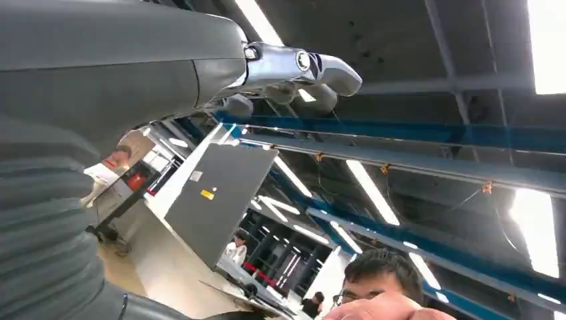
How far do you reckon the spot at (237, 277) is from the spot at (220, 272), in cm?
approx 3.3cm
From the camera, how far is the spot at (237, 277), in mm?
508mm.
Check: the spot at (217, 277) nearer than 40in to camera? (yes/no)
Yes
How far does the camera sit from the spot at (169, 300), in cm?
The camera is 82.5cm from the spot at (169, 300).
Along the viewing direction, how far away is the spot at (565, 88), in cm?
The spot at (565, 88) sits about 124.4cm away.
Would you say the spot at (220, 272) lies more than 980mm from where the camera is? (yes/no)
No
